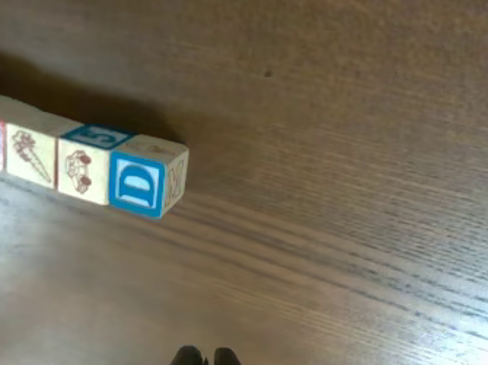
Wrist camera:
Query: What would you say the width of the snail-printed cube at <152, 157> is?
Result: 0.037 m
